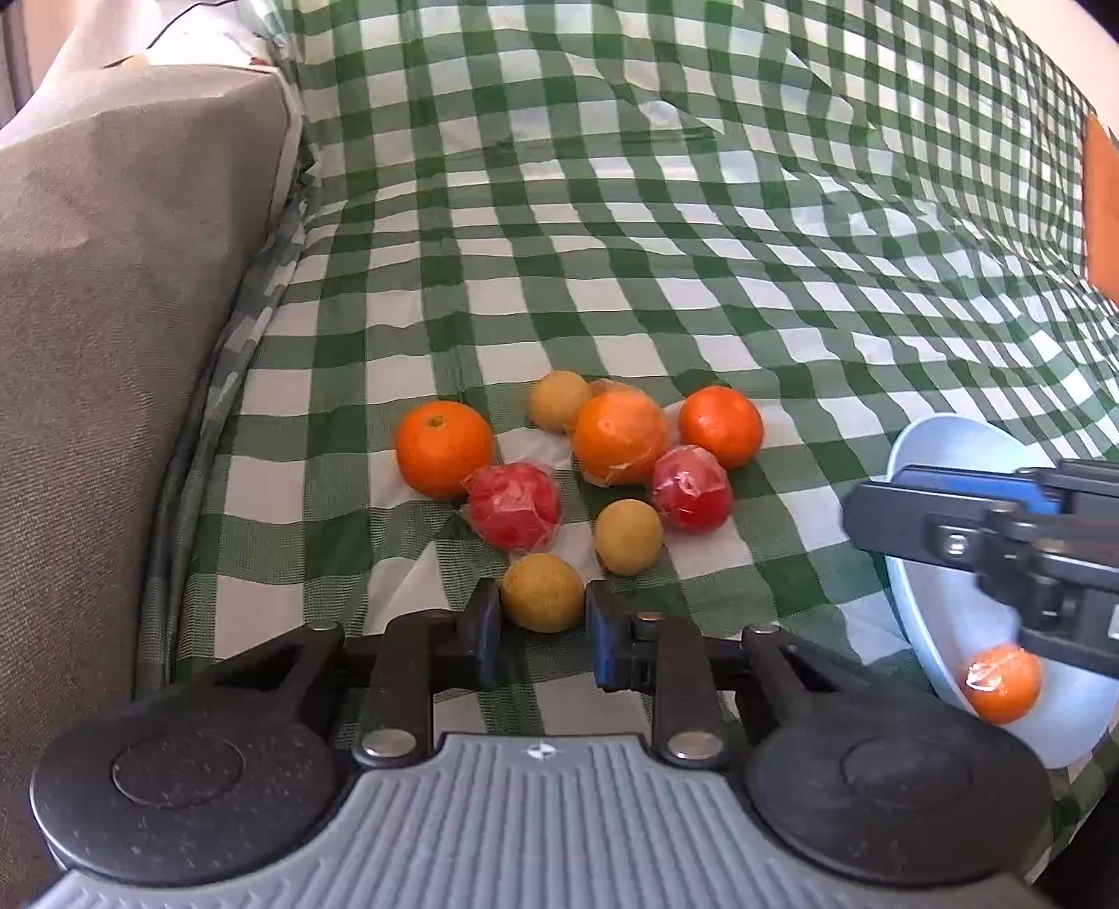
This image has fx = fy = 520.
1. How far should the jaws open to grab the orange at column 445, row 440? [centimeters] A rough figure will do.
approximately 4 centimetres
2. hey which is further back, the orange at column 445, row 440 or the green-and-white checked cloth
the green-and-white checked cloth
